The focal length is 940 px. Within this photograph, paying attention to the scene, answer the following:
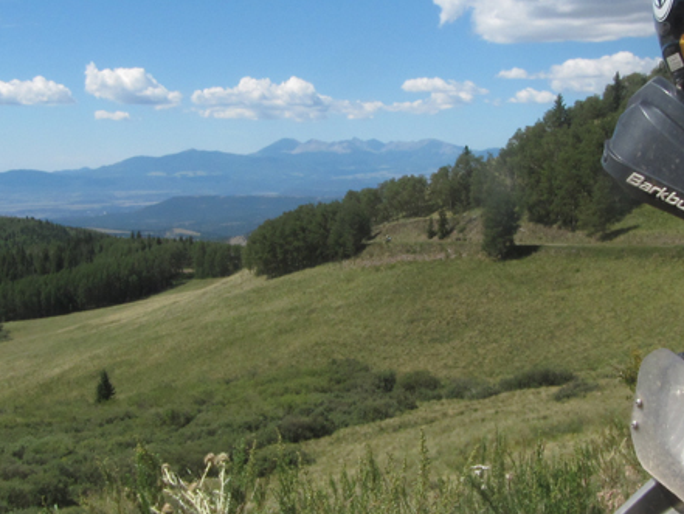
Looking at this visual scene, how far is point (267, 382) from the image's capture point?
68270mm

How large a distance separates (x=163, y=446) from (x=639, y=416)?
4616cm

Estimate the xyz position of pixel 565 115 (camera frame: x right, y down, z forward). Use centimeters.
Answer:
(1631, -1023, 6799)

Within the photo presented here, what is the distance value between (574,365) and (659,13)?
2301 inches

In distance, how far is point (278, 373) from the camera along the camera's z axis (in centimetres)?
7124

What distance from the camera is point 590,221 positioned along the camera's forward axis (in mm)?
64338

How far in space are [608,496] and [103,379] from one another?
73316mm

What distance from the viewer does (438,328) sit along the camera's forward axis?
75138 mm

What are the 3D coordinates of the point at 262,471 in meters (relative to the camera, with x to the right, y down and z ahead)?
(-0.52, 1.42, 6.28)

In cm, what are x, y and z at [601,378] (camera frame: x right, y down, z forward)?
(1305, 610, 4652)

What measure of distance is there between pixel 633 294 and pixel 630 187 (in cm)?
7041

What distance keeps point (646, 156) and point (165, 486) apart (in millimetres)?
2747

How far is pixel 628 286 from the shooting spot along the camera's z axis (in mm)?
70831

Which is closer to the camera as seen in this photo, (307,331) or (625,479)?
(625,479)

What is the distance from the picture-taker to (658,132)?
191 cm

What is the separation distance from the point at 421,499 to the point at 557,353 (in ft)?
201

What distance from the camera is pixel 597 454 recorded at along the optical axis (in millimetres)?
5784

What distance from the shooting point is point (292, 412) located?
53243 mm

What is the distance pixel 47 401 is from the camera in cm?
7823
